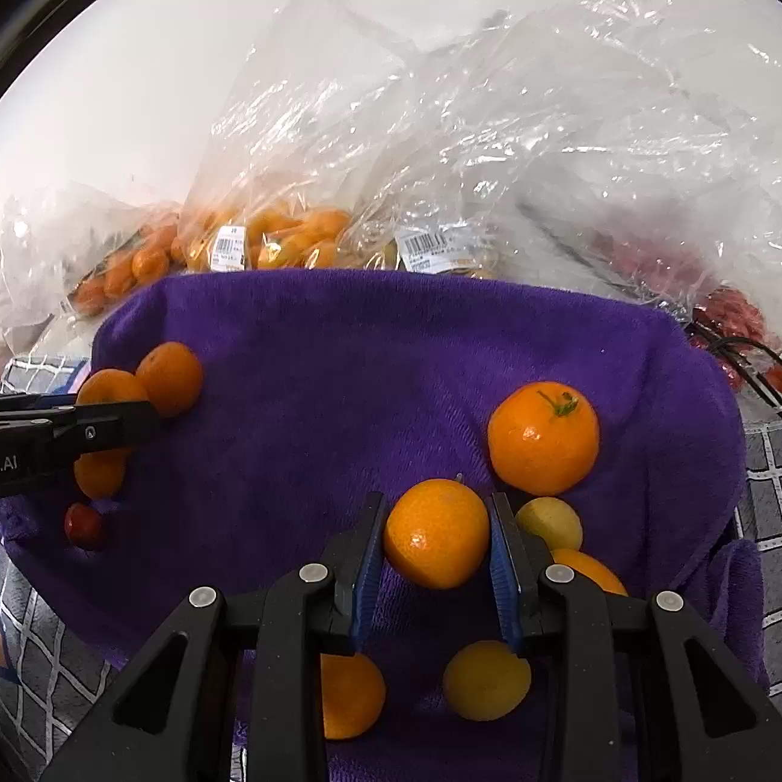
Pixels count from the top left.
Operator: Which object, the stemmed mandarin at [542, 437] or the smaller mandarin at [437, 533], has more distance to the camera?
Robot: the stemmed mandarin
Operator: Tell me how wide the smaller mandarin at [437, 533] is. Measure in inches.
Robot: approx. 1.2 inches
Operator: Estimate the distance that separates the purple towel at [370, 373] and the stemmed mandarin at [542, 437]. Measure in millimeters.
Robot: approx. 94 millimeters
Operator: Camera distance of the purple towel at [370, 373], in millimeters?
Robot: approx. 181 millimeters
